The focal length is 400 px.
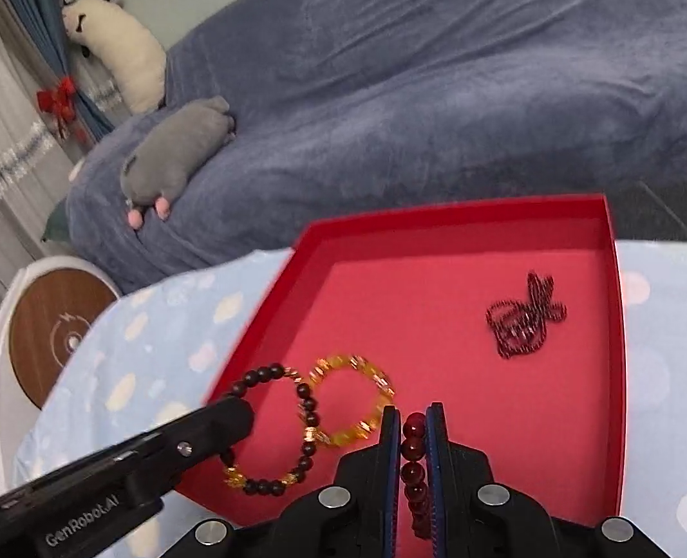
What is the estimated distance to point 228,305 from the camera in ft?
1.394

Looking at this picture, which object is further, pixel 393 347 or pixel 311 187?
pixel 311 187

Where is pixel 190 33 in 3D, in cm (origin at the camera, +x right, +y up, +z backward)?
(-66.3, 100.0, -132.4)

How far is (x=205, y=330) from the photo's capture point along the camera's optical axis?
1.353 feet

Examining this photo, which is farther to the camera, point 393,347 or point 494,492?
point 393,347

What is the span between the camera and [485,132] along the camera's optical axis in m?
0.679

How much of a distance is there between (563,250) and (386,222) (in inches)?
5.50

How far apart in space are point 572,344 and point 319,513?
199mm

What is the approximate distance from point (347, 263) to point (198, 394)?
0.601ft

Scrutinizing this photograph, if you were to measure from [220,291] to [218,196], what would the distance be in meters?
0.579

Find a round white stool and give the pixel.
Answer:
(51,332)

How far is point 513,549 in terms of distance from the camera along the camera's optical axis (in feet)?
0.177

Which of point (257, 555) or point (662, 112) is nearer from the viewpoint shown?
point (257, 555)

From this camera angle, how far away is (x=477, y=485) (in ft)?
0.250

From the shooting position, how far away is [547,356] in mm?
212

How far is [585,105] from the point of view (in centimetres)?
58.9

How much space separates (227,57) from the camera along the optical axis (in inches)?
50.32

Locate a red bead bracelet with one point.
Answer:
(414,454)

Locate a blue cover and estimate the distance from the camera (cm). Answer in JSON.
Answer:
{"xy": [508, 49], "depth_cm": 81.4}

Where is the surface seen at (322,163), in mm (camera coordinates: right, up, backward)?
(-50, 244, -825)
